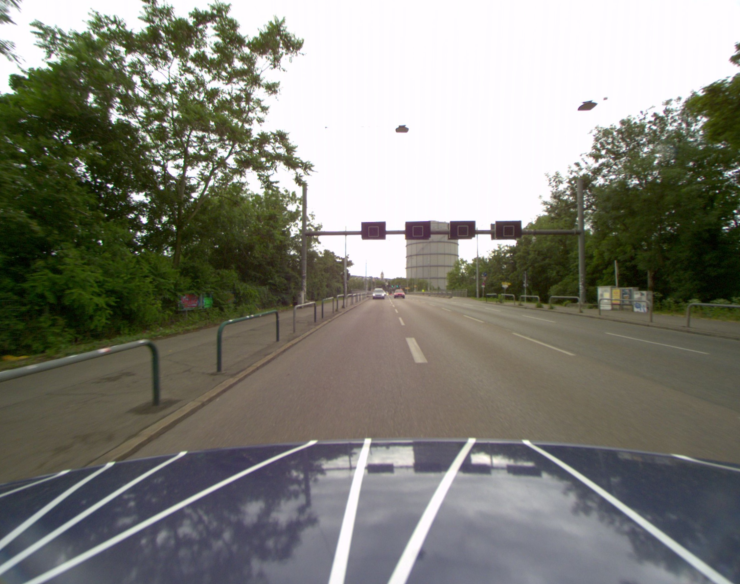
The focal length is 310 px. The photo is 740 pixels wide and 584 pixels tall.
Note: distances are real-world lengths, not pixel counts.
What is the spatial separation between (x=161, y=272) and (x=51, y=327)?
412cm

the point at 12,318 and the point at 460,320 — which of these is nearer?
the point at 12,318

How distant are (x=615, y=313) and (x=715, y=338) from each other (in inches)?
338

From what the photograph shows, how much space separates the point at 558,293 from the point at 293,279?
71.8ft

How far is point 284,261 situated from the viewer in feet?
70.0

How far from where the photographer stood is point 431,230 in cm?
2171

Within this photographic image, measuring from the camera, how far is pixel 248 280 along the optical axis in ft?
63.9

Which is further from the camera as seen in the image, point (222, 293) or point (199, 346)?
point (222, 293)

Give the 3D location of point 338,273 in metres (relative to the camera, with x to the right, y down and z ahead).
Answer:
(-4.13, -2.40, 39.81)

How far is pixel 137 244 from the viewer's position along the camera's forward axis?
481 inches

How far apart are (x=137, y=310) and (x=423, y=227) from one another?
17.3m

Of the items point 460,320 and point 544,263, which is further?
point 544,263

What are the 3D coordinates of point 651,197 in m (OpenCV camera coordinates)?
(16.96, -5.67, 18.44)

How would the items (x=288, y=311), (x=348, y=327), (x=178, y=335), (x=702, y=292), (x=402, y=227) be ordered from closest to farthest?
(x=178, y=335), (x=348, y=327), (x=288, y=311), (x=402, y=227), (x=702, y=292)

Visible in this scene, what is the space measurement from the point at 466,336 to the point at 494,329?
87.6 inches

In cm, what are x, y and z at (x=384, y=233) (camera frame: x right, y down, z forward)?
(101, -417, 2192)

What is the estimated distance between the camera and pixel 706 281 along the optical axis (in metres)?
24.3

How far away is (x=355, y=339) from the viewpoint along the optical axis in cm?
950

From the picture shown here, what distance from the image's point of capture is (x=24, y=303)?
23.8ft

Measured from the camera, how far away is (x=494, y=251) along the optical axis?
50467 mm

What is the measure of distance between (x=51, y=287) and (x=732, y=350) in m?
17.1

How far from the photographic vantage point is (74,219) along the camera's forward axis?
813cm

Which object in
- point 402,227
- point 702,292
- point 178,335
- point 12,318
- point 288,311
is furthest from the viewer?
point 702,292
